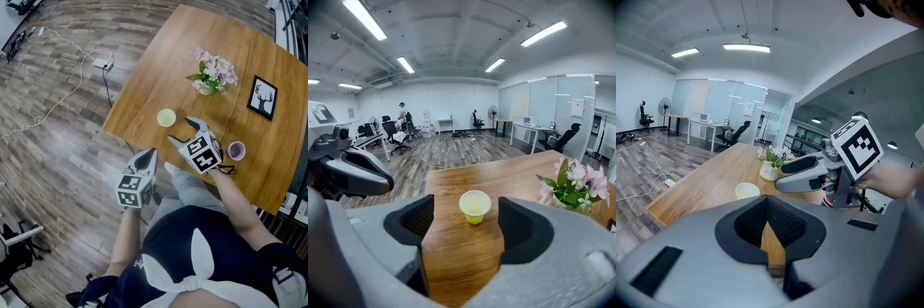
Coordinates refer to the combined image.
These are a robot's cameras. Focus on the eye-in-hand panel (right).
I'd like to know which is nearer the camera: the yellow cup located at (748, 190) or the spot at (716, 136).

The yellow cup located at (748, 190)

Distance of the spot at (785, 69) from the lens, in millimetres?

~2539 millimetres

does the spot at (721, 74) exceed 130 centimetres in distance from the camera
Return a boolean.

True

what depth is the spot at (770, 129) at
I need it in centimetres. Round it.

~480 centimetres

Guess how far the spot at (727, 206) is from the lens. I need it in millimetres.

~70 millimetres

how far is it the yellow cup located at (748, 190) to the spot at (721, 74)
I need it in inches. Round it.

~167 inches

